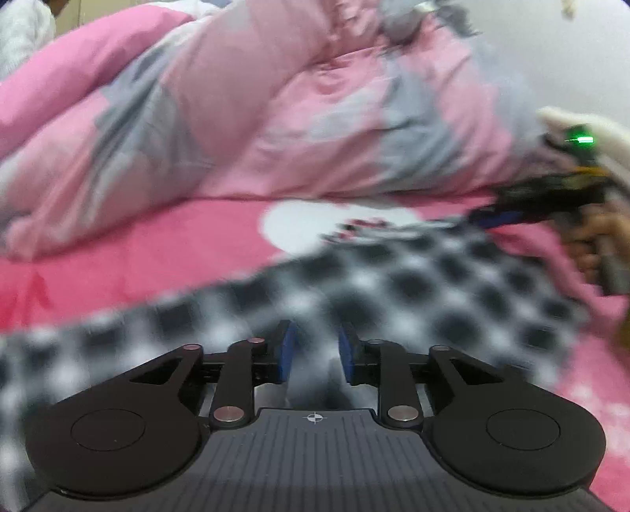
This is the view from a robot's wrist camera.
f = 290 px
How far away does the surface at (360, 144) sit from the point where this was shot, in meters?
Looks like 0.322 m.

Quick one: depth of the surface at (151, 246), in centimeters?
Roughly 27.1 cm from the viewpoint.

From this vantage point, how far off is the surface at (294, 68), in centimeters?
34.2 cm from the camera.

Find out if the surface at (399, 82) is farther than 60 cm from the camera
no

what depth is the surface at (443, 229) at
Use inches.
It's about 13.2 in away.

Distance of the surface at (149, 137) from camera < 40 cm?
yes

